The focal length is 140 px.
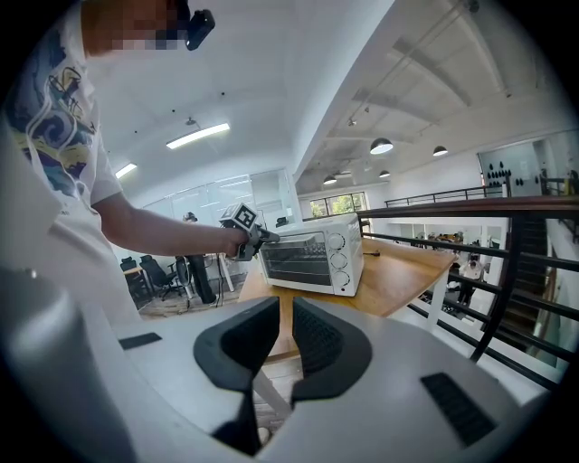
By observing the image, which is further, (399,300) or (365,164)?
(365,164)

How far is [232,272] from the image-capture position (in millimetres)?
3048

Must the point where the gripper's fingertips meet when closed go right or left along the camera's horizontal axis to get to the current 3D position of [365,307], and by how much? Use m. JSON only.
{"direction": "right", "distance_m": 0.242}

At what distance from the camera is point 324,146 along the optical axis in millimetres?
3961

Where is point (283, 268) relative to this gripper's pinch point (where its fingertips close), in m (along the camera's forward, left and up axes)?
(0.465, 0.020, -0.110)

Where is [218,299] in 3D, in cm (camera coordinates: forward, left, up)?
(202.2, 121.1, -118.4)

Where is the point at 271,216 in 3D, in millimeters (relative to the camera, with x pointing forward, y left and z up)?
(3659, 488, 365)

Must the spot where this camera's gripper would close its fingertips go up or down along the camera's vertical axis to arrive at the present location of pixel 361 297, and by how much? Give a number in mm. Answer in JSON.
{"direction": "down", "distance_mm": 179}

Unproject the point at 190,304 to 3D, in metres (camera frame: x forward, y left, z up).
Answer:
(2.054, 1.870, -1.399)

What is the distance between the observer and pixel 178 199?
283.1 cm

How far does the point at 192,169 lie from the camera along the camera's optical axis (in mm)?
2753

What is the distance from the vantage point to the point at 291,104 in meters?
2.003

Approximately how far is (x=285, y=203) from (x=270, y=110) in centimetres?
219.4

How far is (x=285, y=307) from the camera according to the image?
47.0 cm

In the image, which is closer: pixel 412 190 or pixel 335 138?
pixel 335 138

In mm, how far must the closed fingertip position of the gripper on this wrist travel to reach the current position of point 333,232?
326

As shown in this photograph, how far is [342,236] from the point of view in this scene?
385mm

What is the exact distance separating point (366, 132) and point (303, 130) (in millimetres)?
2827

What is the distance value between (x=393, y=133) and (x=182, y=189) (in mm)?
6366

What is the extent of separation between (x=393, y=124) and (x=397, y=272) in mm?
4754

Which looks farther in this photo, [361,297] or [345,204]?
[345,204]

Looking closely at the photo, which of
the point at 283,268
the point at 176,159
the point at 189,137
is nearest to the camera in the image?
the point at 283,268

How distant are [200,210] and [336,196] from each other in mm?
4682

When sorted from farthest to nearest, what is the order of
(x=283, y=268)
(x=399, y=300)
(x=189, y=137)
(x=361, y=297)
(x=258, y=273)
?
(x=189, y=137), (x=258, y=273), (x=283, y=268), (x=361, y=297), (x=399, y=300)

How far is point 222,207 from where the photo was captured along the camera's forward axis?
309.5cm

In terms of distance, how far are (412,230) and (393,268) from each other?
474.5 centimetres

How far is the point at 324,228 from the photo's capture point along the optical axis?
41.1 centimetres
